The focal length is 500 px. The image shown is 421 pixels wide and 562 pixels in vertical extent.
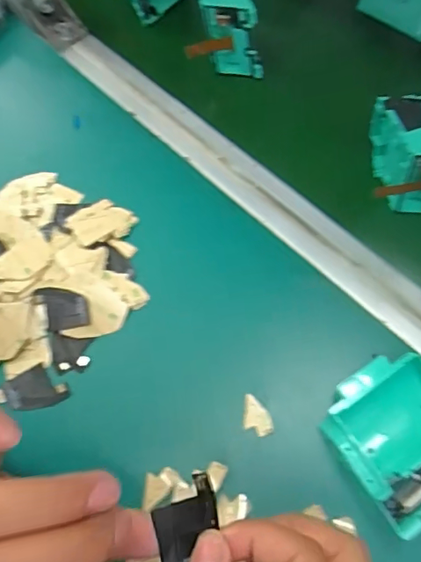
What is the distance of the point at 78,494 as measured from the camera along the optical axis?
0.582 ft

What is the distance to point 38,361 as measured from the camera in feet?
1.187

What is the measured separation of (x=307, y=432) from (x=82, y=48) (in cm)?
41.4

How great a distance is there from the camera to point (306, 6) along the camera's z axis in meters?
0.463

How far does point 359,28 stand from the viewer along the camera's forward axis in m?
0.482

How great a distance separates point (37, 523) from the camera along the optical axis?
172 mm

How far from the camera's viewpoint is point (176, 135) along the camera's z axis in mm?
428

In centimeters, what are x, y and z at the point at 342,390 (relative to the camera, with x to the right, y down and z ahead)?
(7.8, 6.3, 29.1)

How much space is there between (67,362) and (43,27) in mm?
334

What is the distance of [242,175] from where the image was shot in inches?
15.84

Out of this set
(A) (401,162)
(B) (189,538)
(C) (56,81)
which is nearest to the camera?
(B) (189,538)

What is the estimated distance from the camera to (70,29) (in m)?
0.498

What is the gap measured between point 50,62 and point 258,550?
45.2cm

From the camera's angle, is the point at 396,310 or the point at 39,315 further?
the point at 39,315

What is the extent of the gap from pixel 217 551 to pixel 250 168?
27.7 cm

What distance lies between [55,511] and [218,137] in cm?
31.8

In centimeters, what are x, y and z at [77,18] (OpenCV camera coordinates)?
(-12.8, -25.9, 49.8)

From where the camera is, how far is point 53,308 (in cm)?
36.8

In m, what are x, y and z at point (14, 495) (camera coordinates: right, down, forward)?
(-0.058, 0.065, 0.172)

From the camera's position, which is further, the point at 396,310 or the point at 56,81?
the point at 56,81

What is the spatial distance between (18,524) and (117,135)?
0.342 m

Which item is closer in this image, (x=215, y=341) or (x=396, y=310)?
(x=396, y=310)

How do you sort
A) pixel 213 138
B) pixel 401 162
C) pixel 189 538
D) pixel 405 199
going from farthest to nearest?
1. pixel 213 138
2. pixel 405 199
3. pixel 401 162
4. pixel 189 538
